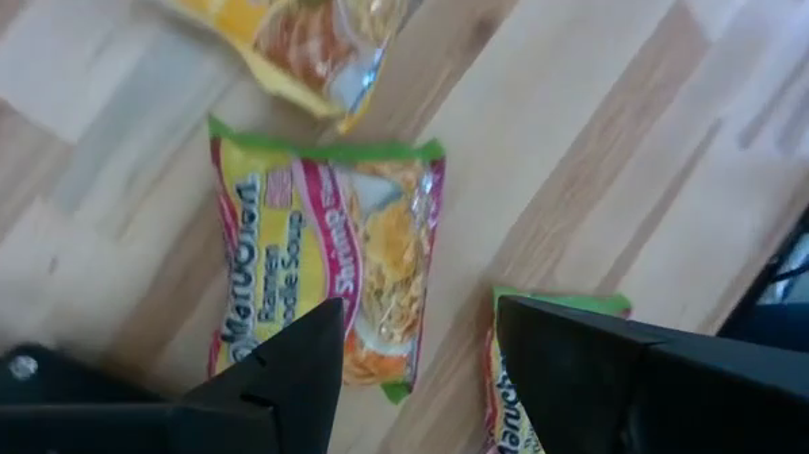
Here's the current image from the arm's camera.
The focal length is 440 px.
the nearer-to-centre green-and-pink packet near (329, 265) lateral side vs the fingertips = Left.
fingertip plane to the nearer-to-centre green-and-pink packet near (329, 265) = 0.086 meters.
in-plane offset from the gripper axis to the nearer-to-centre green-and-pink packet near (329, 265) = Left: 0.034 meters and down: 0.022 meters.
